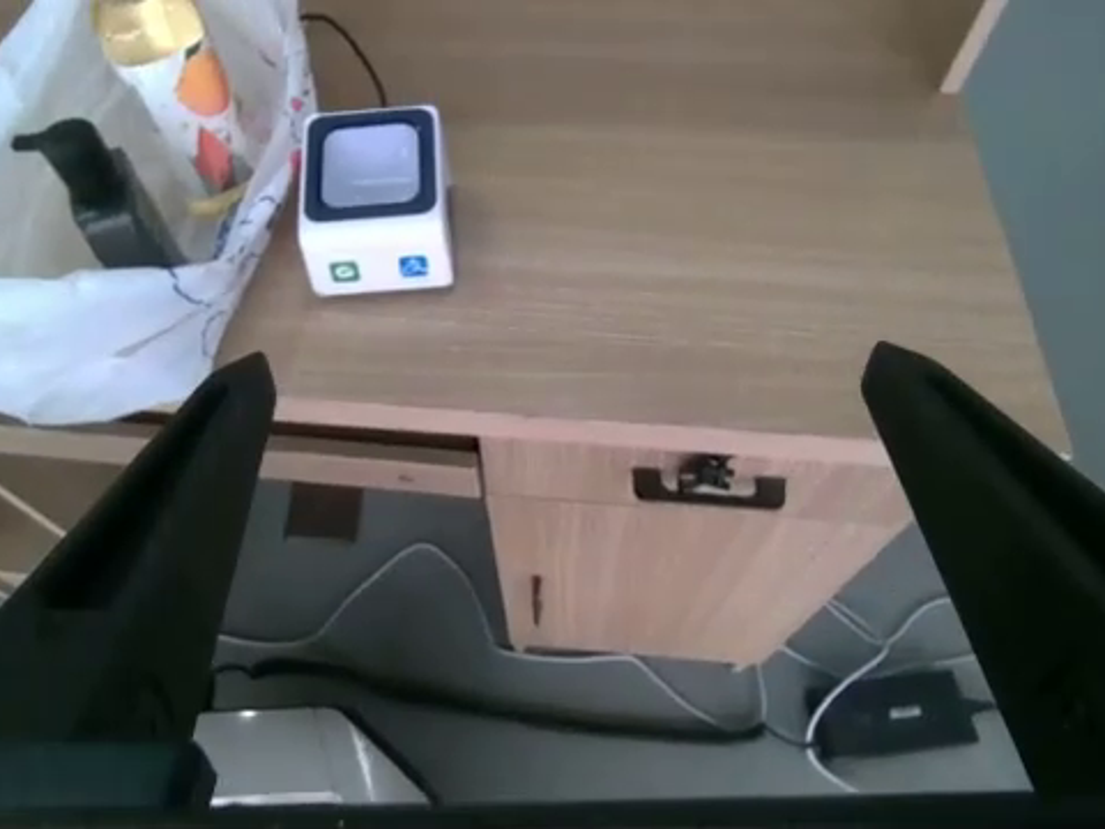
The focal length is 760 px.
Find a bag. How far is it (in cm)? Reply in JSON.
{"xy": [81, 341], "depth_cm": 42.7}
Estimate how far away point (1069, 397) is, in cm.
122.4
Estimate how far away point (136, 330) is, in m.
0.446
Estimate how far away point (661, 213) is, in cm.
54.6
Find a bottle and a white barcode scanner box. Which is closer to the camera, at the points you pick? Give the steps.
Bottle: at (118, 217), depth: about 44.3 cm
White barcode scanner box: at (374, 171), depth: about 49.9 cm
Depths: 44.3 < 49.9
Answer: bottle
